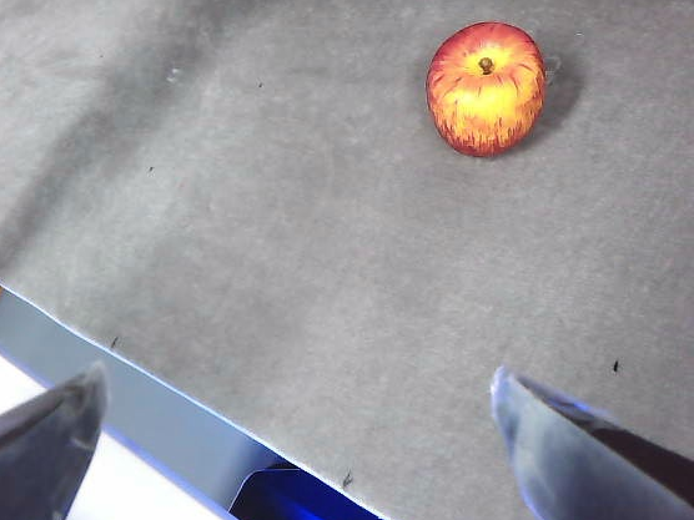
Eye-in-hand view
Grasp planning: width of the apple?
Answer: 6.8 cm.
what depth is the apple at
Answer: 32.4 cm.
